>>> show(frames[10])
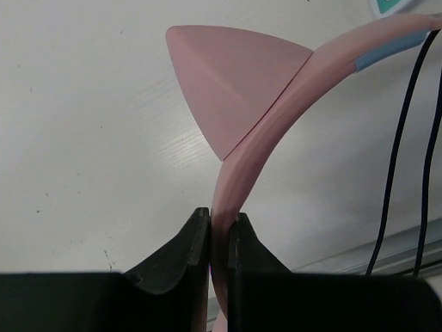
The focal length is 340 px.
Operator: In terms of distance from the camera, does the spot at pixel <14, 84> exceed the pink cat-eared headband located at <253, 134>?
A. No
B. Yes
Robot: B.
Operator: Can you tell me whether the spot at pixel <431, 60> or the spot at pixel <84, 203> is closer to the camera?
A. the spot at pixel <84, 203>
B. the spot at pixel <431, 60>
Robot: B.
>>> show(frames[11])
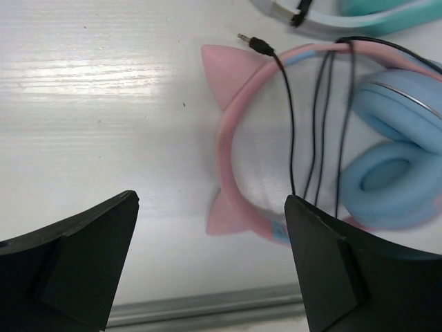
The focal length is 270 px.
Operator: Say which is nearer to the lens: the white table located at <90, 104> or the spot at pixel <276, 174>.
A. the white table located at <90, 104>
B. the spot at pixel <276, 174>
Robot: A.
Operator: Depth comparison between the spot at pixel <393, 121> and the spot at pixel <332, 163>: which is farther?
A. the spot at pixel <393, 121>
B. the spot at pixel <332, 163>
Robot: B.
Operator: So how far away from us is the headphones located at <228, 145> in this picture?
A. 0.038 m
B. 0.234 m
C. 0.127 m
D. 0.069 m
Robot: B.
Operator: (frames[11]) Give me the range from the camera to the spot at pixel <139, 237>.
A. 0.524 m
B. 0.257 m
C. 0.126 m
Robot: B.
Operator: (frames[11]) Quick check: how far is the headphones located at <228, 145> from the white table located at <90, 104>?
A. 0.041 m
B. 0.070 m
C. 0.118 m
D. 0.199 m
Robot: C.
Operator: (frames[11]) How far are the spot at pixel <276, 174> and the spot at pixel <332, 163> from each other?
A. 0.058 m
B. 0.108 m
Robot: A.
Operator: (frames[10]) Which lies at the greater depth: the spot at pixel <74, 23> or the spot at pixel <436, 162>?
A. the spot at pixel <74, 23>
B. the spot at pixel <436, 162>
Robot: A.
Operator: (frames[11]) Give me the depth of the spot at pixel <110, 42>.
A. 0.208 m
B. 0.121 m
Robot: A.
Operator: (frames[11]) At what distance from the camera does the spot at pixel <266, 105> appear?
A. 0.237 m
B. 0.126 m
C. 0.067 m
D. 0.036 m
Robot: A.
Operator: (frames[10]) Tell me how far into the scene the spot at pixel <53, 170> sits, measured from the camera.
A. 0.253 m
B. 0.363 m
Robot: B.
